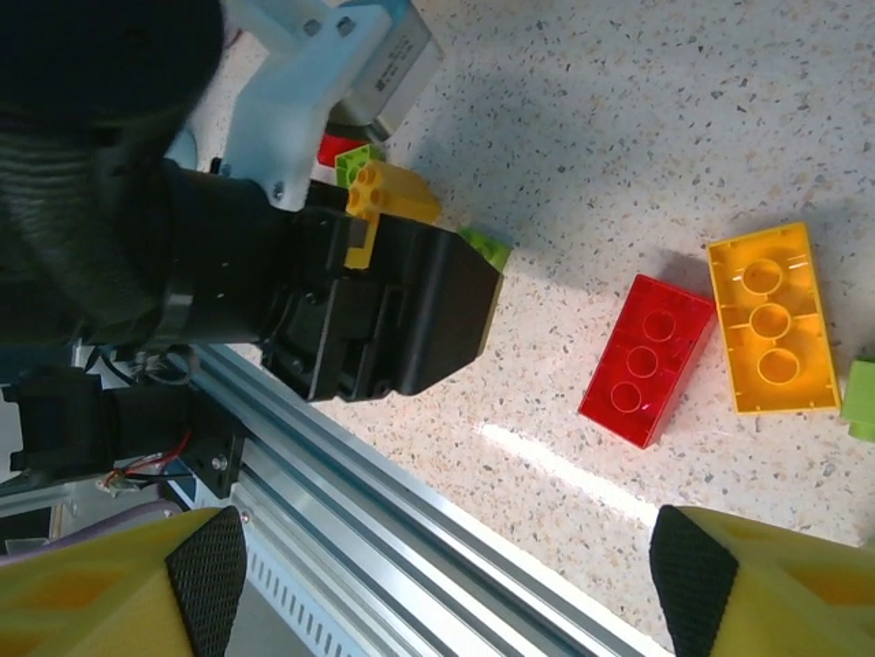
Robot, how far forward along the gripper's pointing direction is the red lego at (666,322) from your fingertips?
=> about 121 millimetres
How close are the fingertips to the yellow-orange lego at (770,311), distance-wise?
=> about 155 millimetres
The red lego at (666,322) is to the right of the end effector, true?
=> yes
